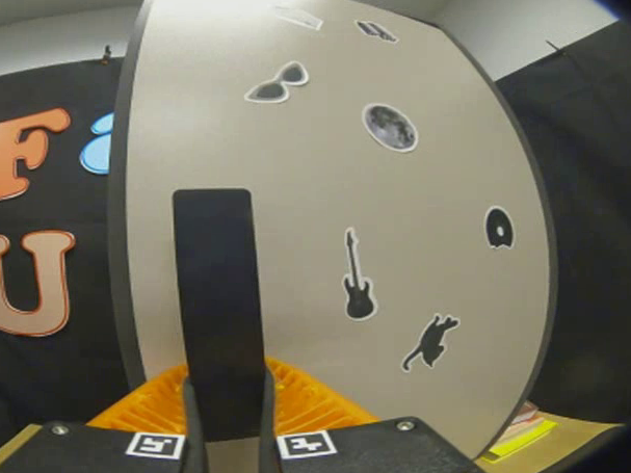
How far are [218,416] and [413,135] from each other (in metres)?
0.25

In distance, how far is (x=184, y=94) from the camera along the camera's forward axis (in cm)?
18.2

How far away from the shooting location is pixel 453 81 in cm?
31.5

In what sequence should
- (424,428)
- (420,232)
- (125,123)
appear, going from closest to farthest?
(424,428) → (125,123) → (420,232)

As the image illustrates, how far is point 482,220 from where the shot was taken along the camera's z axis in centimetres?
26.4

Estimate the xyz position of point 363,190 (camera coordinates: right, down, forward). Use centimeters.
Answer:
(3.3, -3.4, 21.6)

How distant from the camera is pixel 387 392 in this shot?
0.635 feet

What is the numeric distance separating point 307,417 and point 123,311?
105 mm

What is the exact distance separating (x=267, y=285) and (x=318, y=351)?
54 mm

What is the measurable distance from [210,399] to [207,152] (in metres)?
0.15

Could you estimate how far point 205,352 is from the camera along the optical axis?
0.405 ft

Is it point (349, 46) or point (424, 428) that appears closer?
point (424, 428)

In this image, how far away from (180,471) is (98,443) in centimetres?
2.4

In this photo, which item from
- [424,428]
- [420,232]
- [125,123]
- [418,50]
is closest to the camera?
[424,428]

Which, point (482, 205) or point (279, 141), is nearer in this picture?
point (279, 141)

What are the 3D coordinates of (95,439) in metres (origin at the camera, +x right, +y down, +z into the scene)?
(-0.054, 0.064, 0.058)

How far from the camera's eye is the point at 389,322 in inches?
8.02

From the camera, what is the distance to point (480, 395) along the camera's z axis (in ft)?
0.75

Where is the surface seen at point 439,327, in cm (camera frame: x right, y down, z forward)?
(9.3, 7.3, 22.0)

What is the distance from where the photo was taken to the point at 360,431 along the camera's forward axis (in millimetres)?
79

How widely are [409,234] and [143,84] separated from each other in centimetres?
21.1

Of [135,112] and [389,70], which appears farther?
[389,70]

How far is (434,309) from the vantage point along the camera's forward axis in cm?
22.1
